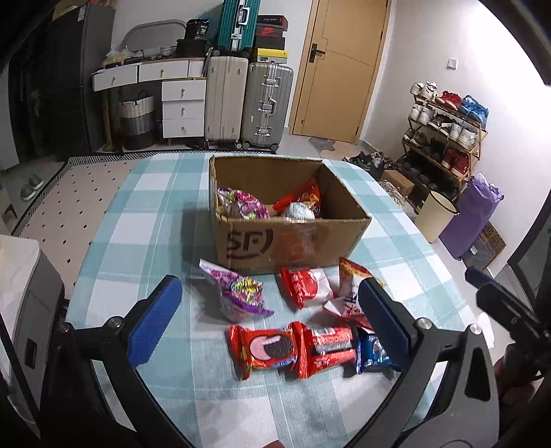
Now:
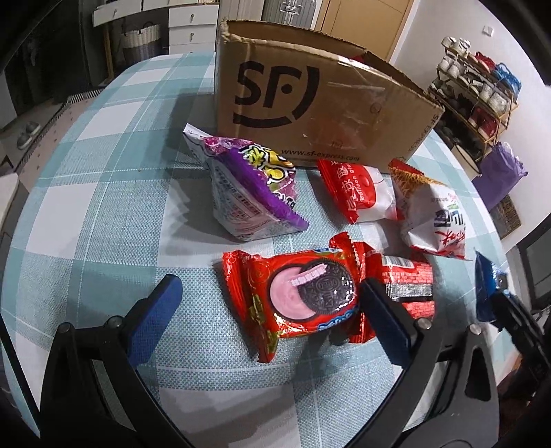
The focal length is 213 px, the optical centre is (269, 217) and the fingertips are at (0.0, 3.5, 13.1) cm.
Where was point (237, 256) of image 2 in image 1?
[237, 328]
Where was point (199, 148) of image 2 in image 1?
[209, 276]
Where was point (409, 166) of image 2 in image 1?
[348, 260]
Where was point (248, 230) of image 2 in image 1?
[239, 319]
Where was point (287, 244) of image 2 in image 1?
[262, 323]
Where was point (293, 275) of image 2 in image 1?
[262, 340]
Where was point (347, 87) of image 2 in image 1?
[291, 233]
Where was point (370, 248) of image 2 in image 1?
[305, 326]
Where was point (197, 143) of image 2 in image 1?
[208, 274]
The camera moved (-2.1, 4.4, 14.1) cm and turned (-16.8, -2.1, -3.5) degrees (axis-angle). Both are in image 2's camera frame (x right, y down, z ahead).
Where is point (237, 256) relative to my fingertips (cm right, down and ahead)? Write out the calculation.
In image 1: (237, 328)
Lens distortion: too large to triangulate
Depth ≈ 13.7 cm
Right of the camera = (x − centre x) × depth / focal length = (237 − 269) × 13.7 / 213 = -2.1 cm
Down from the camera = (y − centre y) × depth / focal length = (256 − 217) × 13.7 / 213 = 2.5 cm
Offset = (right, down, depth) − fingertips = (-2.1, 2.5, 13.7) − (0.0, 3.5, 13.1) = (-2.1, -1.0, 0.6) cm
Would closing now pinch that exact spot? maybe
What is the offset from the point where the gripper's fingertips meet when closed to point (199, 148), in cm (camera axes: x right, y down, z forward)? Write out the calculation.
In image 1: (209, 276)
Lens distortion: too large to triangulate
Depth ≈ 14.1 cm
Right of the camera ≈ -5.0 cm
Down from the camera ≈ -4.9 cm
Offset = (right, down, depth) − fingertips = (-5.0, -4.9, 14.1) − (0.0, 3.5, 13.1) = (-5.0, -8.4, 1.0) cm
Would closing now pinch that exact spot? no
